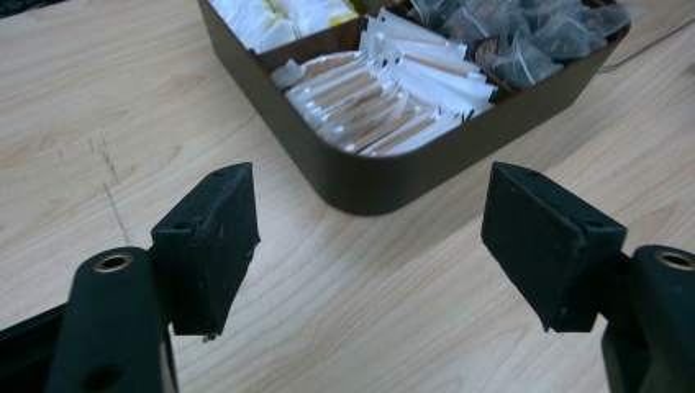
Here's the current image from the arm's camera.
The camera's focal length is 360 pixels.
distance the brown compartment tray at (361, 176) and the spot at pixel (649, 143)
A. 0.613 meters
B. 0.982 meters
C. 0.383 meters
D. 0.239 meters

D.

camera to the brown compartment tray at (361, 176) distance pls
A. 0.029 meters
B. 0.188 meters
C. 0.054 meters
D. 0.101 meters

B.

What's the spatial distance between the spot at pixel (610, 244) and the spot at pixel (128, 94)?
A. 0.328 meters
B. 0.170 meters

A.

